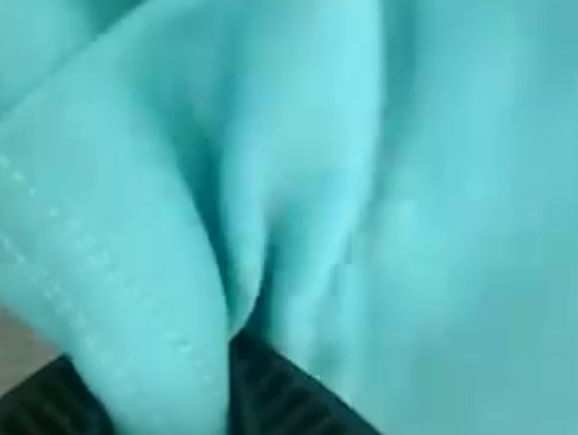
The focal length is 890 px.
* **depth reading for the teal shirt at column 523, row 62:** 12.3 cm
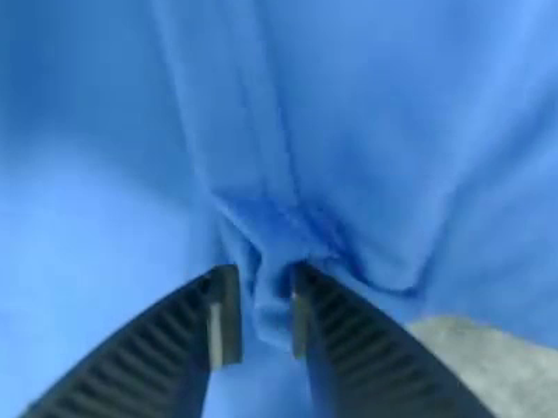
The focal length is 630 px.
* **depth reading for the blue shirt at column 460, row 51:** 11.2 cm
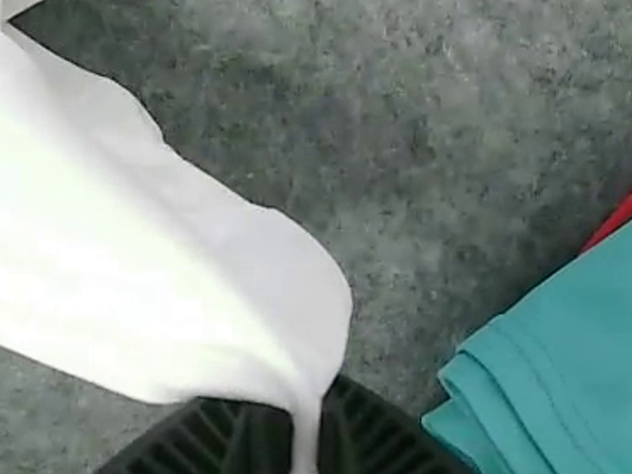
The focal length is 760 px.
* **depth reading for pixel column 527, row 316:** 22.8 cm
